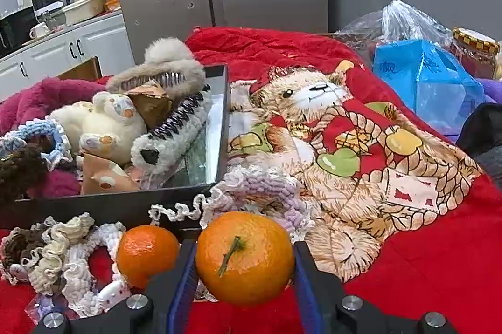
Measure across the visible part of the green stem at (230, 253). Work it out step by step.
Real span ≈ 1.6 cm
Endpoints: (218, 275), (240, 237)
Span in pixels = √((240 - 218)² + (275 - 237)²) = 44 px
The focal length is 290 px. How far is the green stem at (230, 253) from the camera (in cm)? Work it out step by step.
Distance = focal length × real span / span in pixels = 290 × 1.6 / 44 = 10.5 cm
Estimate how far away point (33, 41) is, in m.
1.36
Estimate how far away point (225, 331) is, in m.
0.14
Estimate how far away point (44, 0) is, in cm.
152.7
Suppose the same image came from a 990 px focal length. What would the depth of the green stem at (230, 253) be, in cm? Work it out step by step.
Distance = focal length × real span / span in pixels = 990 × 1.6 / 44 = 36.0 cm
